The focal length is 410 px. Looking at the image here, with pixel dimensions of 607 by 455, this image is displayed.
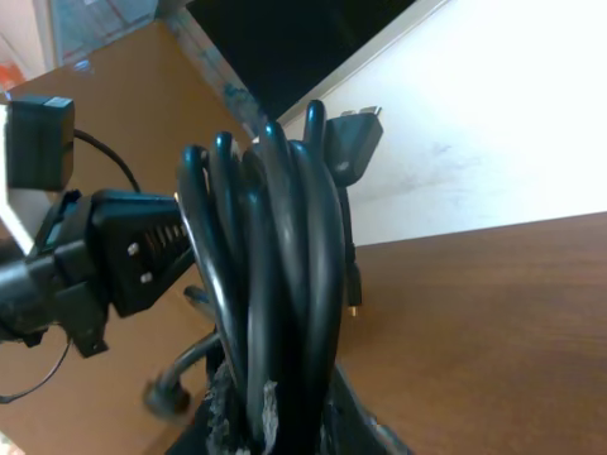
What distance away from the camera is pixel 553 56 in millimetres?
506

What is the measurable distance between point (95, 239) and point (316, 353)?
194mm

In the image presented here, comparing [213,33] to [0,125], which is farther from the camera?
[213,33]

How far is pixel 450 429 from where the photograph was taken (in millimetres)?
450

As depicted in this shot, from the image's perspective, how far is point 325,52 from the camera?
2.784 ft

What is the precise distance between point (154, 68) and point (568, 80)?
0.906 m

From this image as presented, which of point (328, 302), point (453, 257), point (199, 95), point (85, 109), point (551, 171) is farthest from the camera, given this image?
point (199, 95)

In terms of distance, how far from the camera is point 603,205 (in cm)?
58.0

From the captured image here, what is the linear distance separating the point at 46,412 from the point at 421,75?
0.966 m

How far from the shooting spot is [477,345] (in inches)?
20.76

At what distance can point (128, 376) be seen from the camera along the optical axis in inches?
35.71

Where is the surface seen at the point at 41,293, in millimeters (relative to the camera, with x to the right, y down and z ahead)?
(-135, 34, 207)

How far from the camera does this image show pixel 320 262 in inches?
2.79

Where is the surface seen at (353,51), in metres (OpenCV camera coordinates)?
(0.096, -0.339, 0.788)

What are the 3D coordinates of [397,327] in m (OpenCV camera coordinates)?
(0.153, 0.164, 0.674)

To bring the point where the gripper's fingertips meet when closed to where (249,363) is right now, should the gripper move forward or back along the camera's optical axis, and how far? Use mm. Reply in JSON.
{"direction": "back", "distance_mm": 28}

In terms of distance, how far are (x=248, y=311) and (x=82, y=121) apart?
1036 mm

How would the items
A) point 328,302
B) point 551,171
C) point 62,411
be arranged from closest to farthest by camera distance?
point 328,302 → point 551,171 → point 62,411

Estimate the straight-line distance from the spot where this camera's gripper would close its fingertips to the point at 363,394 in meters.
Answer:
0.542

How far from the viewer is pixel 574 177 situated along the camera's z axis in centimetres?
58.3

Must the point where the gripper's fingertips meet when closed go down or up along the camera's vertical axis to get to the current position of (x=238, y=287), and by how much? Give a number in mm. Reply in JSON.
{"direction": "up", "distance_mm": 24}

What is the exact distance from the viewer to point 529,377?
1.448 feet

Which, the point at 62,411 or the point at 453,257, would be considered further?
the point at 62,411

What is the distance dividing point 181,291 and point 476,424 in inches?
28.85

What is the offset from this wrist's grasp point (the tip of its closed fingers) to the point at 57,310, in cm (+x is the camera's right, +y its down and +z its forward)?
(-12.5, 0.8, 11.3)

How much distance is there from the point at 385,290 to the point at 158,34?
0.856 meters

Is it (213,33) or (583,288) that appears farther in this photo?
(213,33)
